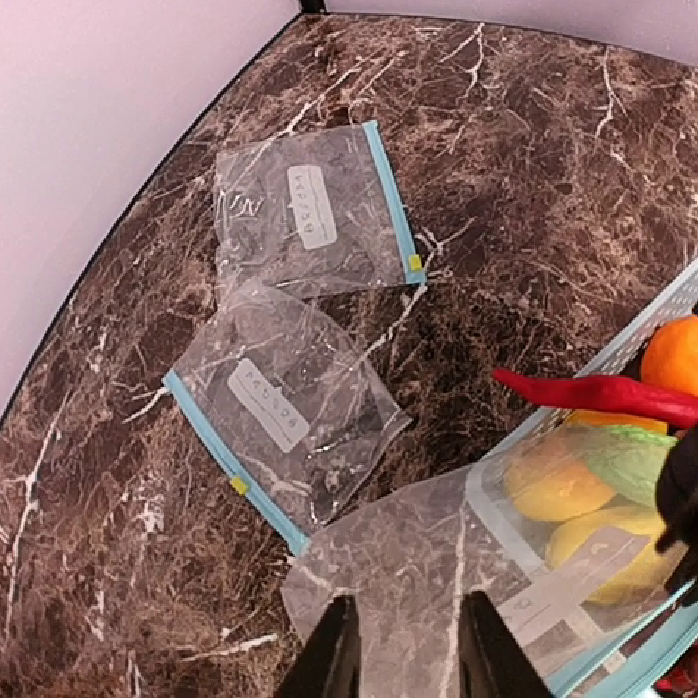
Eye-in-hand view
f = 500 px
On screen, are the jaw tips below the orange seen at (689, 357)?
Yes.
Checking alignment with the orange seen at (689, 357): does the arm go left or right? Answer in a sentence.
The orange seen at (689, 357) lies to the gripper's right.
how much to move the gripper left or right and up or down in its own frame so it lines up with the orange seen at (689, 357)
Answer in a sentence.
The sideways and vertical offset from the gripper's axis to the orange seen at (689, 357) is 182 mm right and 33 mm down.
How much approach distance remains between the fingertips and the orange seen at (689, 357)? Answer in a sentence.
The along-axis distance from the fingertips to the orange seen at (689, 357) works out to 196 mm.
